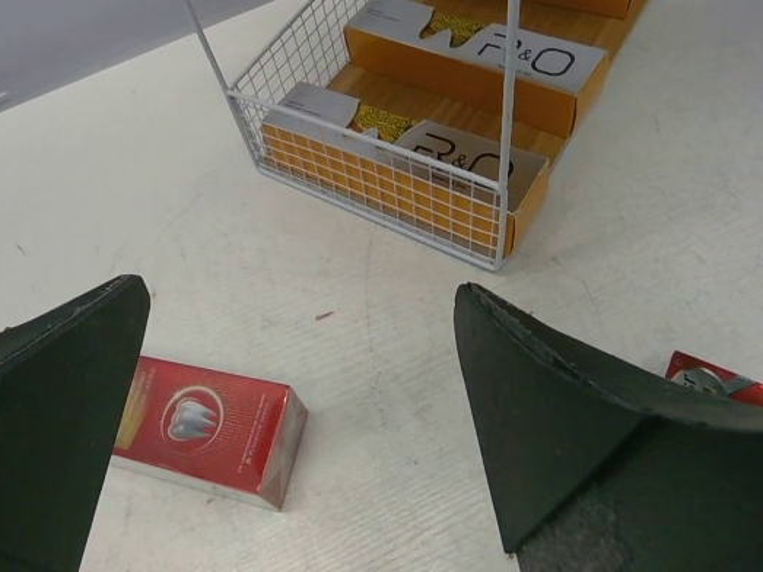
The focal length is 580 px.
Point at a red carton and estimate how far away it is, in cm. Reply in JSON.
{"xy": [212, 432], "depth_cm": 29.1}
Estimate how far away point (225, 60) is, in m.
0.54
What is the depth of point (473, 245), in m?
0.35
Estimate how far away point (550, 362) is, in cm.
9.3
